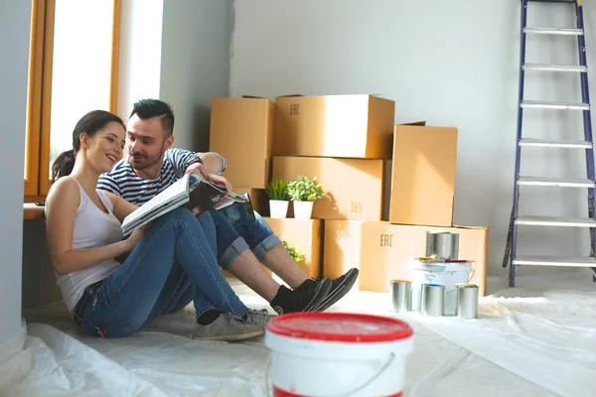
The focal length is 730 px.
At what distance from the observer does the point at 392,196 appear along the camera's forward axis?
147 inches

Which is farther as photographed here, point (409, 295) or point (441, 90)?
point (441, 90)

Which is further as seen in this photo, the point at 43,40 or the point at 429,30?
the point at 429,30

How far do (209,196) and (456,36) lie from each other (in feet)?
8.74

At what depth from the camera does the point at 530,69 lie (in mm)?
4332

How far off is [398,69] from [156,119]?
7.03ft

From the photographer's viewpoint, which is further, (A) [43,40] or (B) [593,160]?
(B) [593,160]

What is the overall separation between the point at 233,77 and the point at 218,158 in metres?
1.94

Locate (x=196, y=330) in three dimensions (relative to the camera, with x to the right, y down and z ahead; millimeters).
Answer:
(-317, 413, 2264)

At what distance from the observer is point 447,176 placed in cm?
369

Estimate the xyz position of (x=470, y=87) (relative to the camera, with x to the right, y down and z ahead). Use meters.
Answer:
(1.03, -0.66, 4.34)

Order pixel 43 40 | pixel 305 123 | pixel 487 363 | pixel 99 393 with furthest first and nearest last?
1. pixel 305 123
2. pixel 43 40
3. pixel 487 363
4. pixel 99 393

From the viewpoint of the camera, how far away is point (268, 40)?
14.8 feet

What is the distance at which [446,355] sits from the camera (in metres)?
2.21

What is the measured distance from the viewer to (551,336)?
8.37 feet

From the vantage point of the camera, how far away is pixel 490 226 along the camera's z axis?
14.3ft

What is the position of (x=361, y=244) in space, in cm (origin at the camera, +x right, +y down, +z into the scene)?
(32, 23, 369)

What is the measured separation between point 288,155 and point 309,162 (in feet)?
0.51

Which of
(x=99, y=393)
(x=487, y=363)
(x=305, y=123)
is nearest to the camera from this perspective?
(x=99, y=393)

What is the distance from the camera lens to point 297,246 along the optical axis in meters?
3.73

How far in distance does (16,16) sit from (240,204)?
100cm

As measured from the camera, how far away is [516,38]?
4340 mm

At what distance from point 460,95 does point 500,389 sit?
2.77 m
